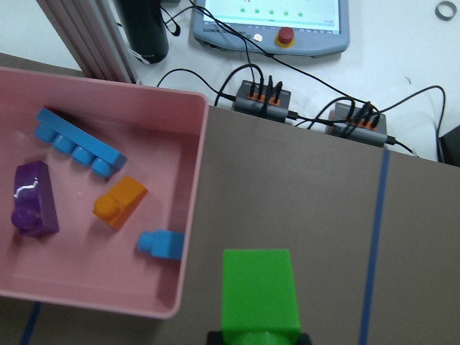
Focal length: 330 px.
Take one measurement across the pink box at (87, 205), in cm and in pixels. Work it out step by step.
Physical size ≈ 24.5 cm
Edge pixels: (74, 305), (105, 81)
Apparent size = √((105 − 74)² + (305 − 81)²) = 226 px
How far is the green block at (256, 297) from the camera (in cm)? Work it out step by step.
Physical size ≈ 3.1 cm
Edge pixels: (223, 297), (296, 297)
Apparent size = 296 − 223 = 73 px
Distance = focal length × physical size ÷ apparent size = 330 × 3.1 ÷ 73 = 14.0 cm
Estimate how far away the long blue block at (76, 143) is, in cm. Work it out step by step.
Physical size ≈ 13.2 cm
Edge pixels: (38, 120), (118, 169)
Apparent size = √((118 − 38)² + (169 − 120)²) = 94 px
Distance = focal length × physical size ÷ apparent size = 330 × 13.2 ÷ 94 = 46.3 cm
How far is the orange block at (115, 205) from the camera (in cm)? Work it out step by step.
Physical size ≈ 6.3 cm
Edge pixels: (104, 220), (134, 180)
Apparent size = √((134 − 104)² + (220 − 180)²) = 50 px
Distance = focal length × physical size ÷ apparent size = 330 × 6.3 ÷ 50 = 41.6 cm
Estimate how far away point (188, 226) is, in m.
0.339
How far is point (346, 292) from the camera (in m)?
0.422
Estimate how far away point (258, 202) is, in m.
0.453
